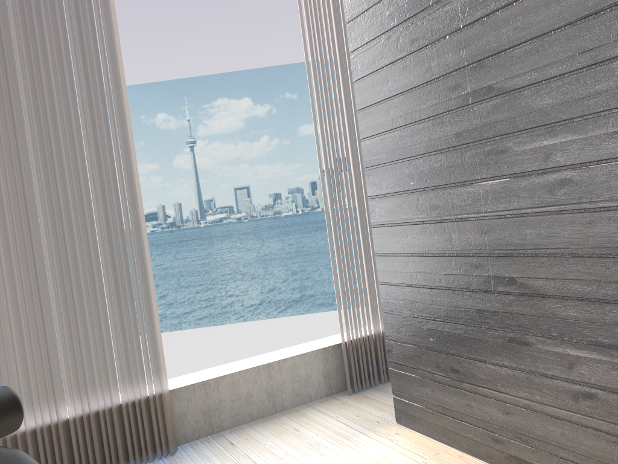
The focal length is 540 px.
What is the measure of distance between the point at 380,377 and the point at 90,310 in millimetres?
1548

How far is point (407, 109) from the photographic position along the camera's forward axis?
81.0 inches

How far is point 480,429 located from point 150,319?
1430mm

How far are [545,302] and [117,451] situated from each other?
1.81m

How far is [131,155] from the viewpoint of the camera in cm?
231

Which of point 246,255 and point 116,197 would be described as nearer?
point 116,197

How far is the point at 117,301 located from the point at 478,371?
1480 mm

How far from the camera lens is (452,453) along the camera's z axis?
204cm

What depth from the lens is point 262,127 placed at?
31.4m

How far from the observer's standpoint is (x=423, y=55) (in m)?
1.95

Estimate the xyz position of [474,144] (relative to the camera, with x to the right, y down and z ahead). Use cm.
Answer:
(56, -29, 180)

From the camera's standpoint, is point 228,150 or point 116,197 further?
point 228,150

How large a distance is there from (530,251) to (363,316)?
1346 mm

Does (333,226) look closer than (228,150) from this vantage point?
Yes

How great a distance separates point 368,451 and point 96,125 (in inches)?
68.8

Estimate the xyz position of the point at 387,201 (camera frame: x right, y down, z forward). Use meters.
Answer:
(0.33, -0.13, 2.24)

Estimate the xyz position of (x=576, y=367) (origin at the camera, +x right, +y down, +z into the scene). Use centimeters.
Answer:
(78, 40, 157)

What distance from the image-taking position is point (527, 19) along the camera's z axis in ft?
5.11

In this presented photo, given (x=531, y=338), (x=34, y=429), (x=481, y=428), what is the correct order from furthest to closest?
(x=34, y=429), (x=481, y=428), (x=531, y=338)

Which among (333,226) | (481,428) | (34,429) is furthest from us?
(333,226)

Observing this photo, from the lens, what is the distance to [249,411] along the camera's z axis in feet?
8.60

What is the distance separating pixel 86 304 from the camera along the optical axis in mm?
2200

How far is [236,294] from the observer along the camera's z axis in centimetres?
3175
